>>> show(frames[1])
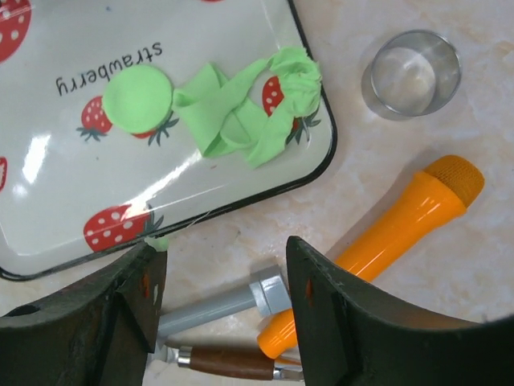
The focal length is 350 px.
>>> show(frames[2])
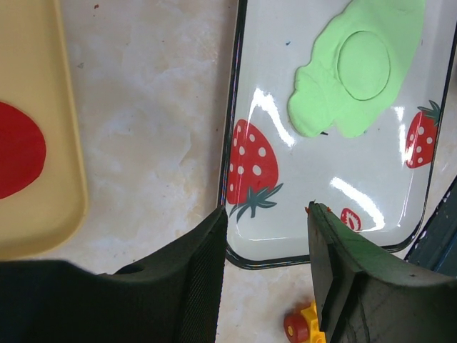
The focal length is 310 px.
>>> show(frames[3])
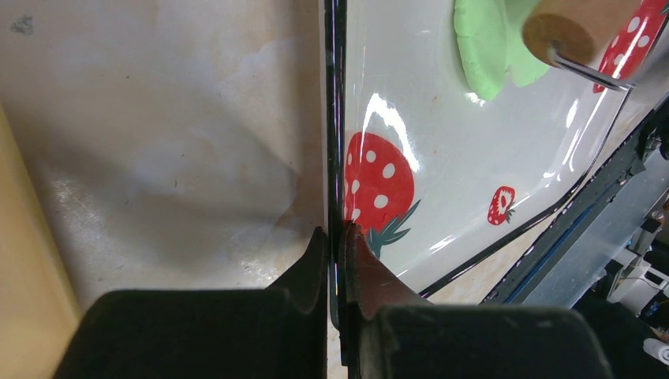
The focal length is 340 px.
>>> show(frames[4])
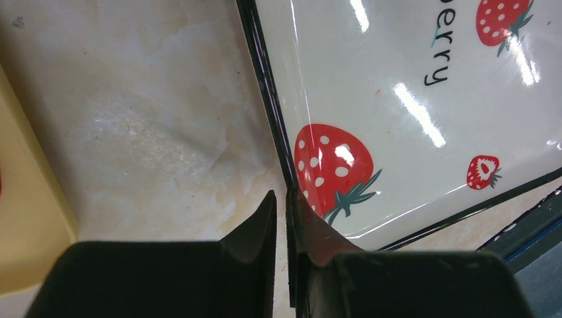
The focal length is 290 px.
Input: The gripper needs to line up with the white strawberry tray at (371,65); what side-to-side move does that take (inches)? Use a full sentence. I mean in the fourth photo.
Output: The lateral move that lines the hand up with the white strawberry tray at (371,65) is 1.8 inches right.
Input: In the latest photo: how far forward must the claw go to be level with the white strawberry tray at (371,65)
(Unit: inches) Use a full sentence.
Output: Only counting the approach direction, the white strawberry tray at (371,65) is forward of the fingertip plane by 2.1 inches.
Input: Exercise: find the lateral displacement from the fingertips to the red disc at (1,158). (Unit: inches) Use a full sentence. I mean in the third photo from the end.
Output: I need to move sideways to line up with the red disc at (1,158), and the move is 6.4 inches left.
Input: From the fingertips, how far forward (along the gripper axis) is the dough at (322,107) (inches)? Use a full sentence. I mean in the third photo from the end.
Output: The forward offset of the dough at (322,107) from the gripper's fingertips along the approach axis is 6.0 inches.
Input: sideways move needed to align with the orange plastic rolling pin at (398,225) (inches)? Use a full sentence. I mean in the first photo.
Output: The lateral shift required before the jaws line up with the orange plastic rolling pin at (398,225) is 5.6 inches right.
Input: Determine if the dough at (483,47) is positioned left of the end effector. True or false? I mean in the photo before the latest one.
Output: False
